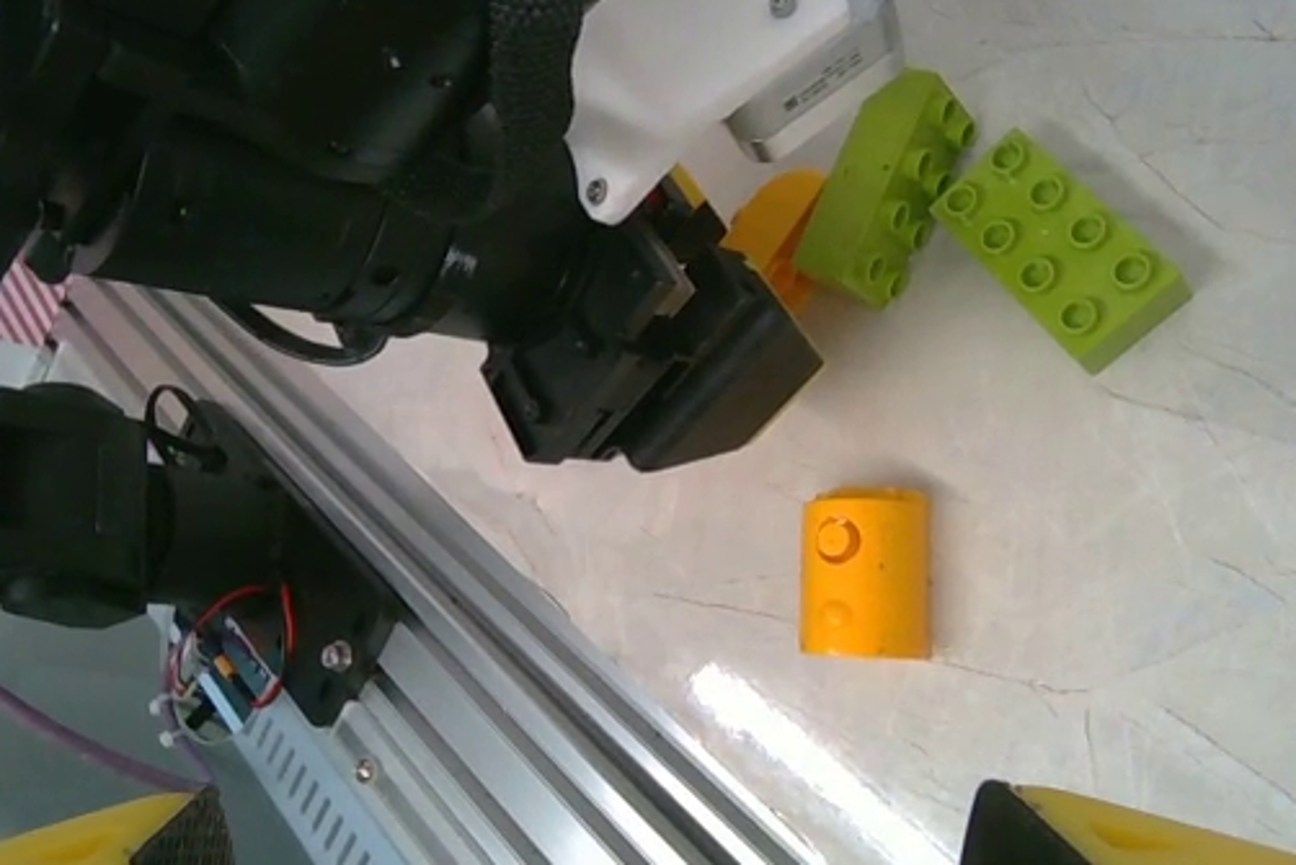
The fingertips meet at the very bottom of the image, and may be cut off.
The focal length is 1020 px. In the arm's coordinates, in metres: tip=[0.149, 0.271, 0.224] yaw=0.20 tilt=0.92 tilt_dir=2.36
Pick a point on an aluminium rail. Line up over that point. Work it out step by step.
Aluminium rail: pixel (543, 693)
Where the gripper would land: (1092, 765)
Error right in the image ≈ -0.184 m
Error up in the image ≈ 0.025 m
Image right, in the arm's axes = (cos(yaw), sin(yaw)) = (cos(0.20), sin(0.20)) = (0.980, 0.199)
Image up, in the arm's axes = (-sin(yaw), cos(yaw)) = (-0.199, 0.980)
Move = error right × image right + error up × image up = -0.184 × (0.980, 0.199) + 0.025 × (-0.199, 0.980) = (-0.185, -0.012) m
New position = tip + move = (0.149, 0.271) + (-0.185, -0.012) = (-0.036, 0.259) m
Distance to move = √((-0.185)² + (-0.012)²) = 0.185 m
Lined up already (within 0.02 m)? 0.185 ≥ 0.02, so no
